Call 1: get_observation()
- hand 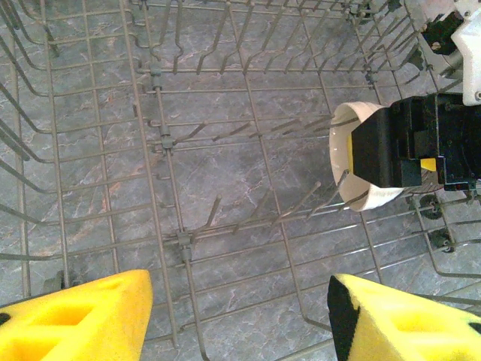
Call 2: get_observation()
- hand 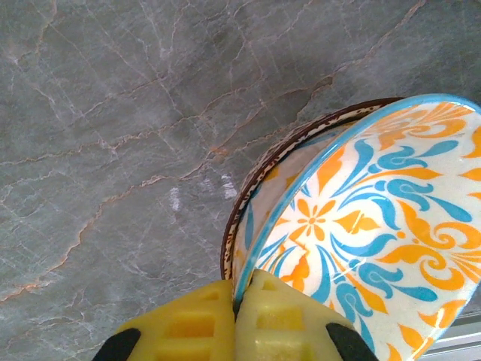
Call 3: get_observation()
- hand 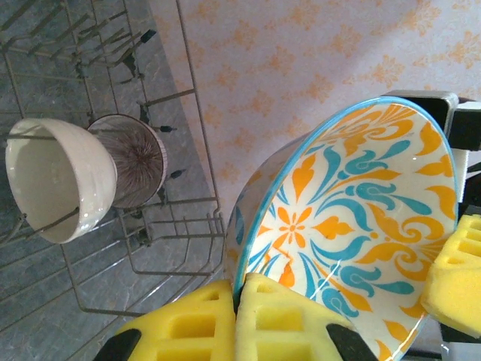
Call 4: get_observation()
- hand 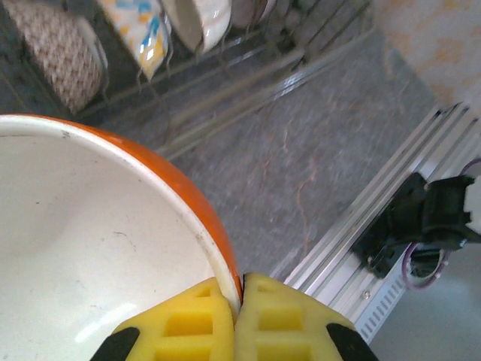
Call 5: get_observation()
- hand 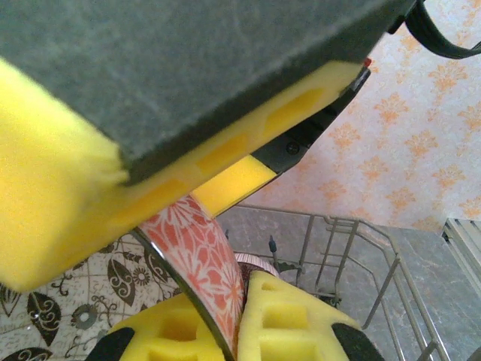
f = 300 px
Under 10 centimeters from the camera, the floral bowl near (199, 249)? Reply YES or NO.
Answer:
YES
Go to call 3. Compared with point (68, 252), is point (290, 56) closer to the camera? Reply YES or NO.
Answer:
NO
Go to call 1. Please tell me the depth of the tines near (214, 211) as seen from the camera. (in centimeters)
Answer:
33.3 centimeters from the camera.
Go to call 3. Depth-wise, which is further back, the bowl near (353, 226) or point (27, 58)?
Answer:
Point (27, 58), it's more distant.
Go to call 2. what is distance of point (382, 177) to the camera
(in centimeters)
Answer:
Maybe 13.6 centimeters.
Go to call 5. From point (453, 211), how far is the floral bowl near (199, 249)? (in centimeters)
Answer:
Approximately 71.7 centimeters.
